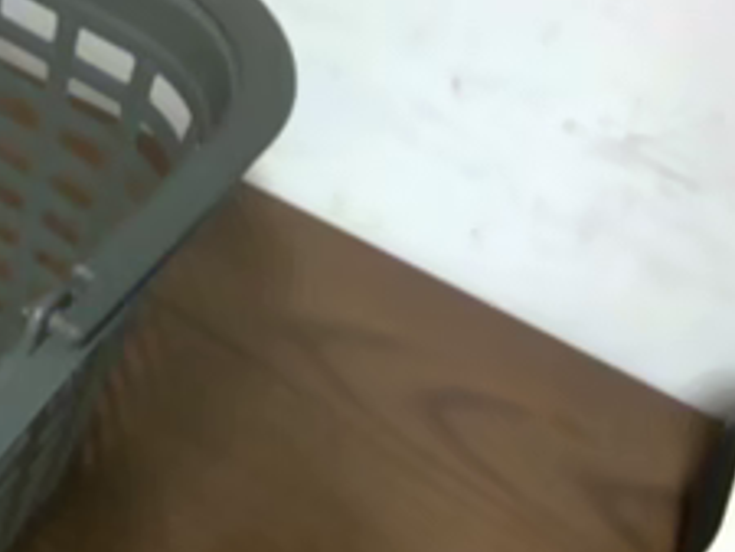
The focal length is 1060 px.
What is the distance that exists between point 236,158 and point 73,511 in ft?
0.919

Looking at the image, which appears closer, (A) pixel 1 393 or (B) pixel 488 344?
(A) pixel 1 393

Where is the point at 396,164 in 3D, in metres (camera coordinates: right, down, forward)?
(0.015, -0.069, 0.692)

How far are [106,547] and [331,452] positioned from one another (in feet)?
0.481

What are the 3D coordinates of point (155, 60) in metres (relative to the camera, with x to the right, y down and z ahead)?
(-0.079, -0.079, 0.392)

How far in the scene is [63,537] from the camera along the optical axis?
1.687 feet

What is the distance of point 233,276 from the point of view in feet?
2.204

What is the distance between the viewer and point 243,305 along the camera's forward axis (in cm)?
65.7

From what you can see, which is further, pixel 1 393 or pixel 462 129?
pixel 462 129

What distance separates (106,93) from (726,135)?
354 millimetres

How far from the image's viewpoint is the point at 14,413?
249mm

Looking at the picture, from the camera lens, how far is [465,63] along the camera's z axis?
0.635m

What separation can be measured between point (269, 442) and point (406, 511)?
3.37 inches

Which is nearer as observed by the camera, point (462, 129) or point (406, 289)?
point (462, 129)

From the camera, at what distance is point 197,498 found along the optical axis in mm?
557

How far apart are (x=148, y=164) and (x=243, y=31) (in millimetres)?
76

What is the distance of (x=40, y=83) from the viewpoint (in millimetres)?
421

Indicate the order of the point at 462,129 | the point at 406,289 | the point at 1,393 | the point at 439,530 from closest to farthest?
the point at 1,393 < the point at 439,530 < the point at 462,129 < the point at 406,289

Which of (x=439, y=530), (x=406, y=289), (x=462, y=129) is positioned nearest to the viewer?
(x=439, y=530)

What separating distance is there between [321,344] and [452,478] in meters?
0.113

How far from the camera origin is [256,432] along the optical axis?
599mm

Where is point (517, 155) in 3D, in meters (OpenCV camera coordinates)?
(0.085, -0.070, 0.662)

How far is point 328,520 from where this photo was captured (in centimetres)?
57.7
